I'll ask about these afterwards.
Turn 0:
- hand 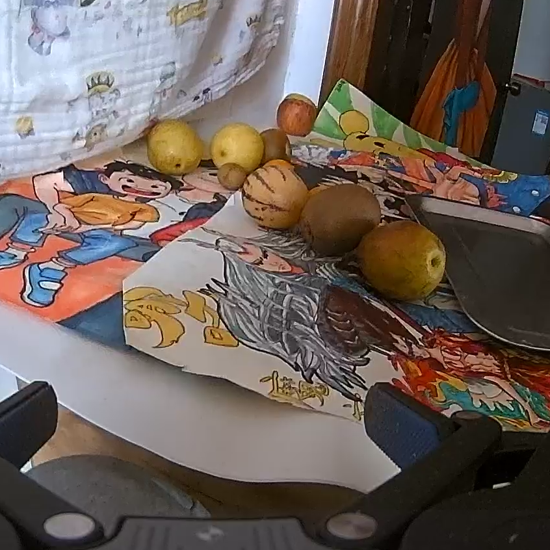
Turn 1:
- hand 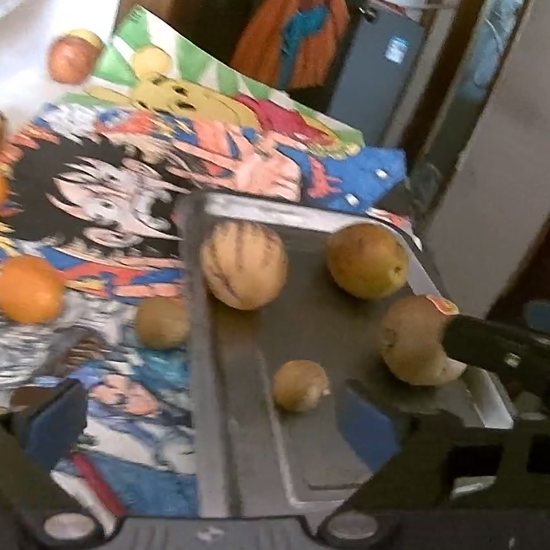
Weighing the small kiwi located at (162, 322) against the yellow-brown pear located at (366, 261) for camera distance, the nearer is the small kiwi.
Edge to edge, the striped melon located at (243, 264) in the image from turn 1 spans 5.2 cm.
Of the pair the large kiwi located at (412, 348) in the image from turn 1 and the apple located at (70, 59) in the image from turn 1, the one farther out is the apple.
